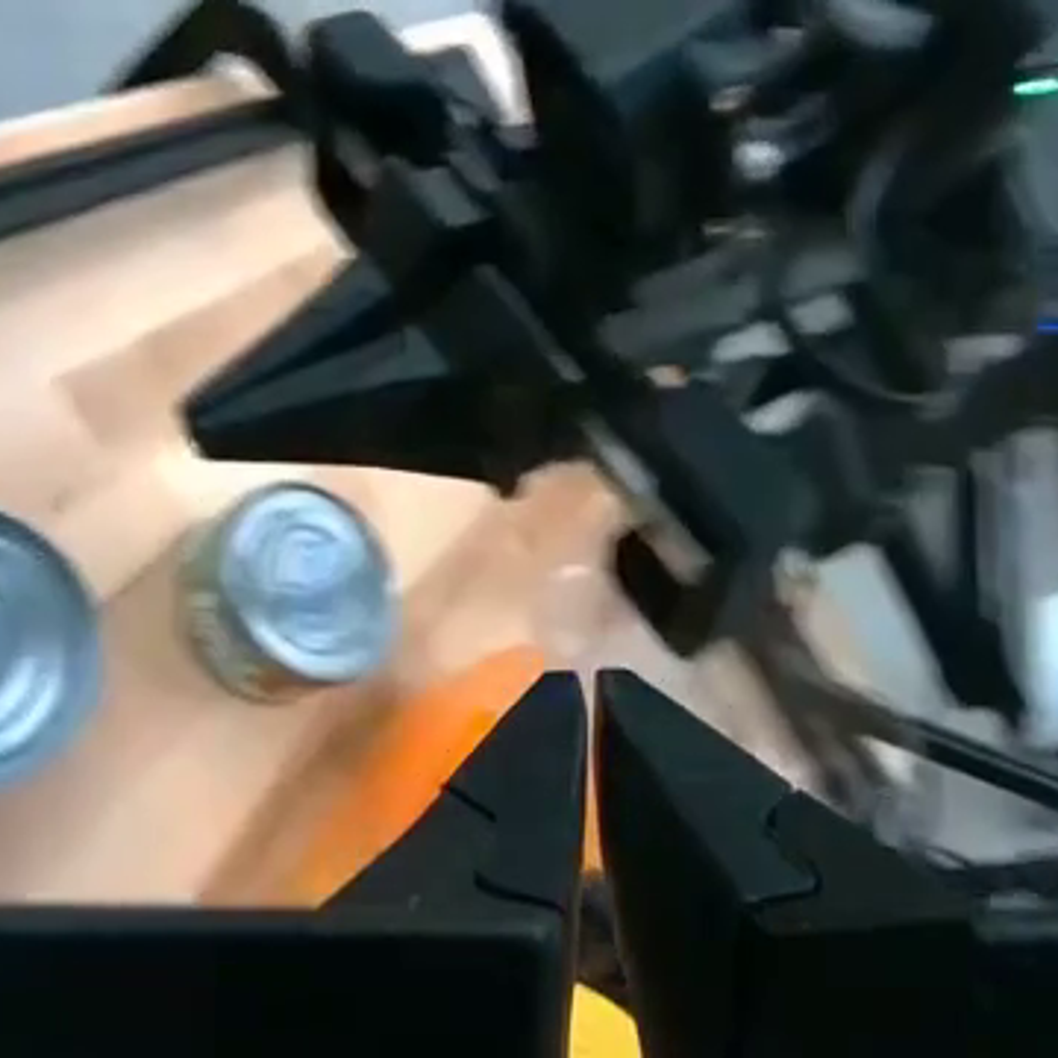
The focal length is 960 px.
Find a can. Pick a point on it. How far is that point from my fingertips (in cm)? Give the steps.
Where the fingertips would meet: pixel (592, 704), depth: about 11.0 cm
Can: pixel (283, 571), depth: about 35.7 cm
Forward = object depth - fingertip depth = 35.7 - 11.0 = 24.7 cm
Right of the fingertips: about -9.3 cm
Down from the fingertips: about -0.7 cm
Straight-line distance = sqrt(forward^2 + right^2 + down^2) = sqrt(24.7^2 + (-9.3)^2 + (-0.7)^2) = 26.4 cm
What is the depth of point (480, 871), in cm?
6.2
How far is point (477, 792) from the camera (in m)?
0.074
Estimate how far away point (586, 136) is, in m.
0.199
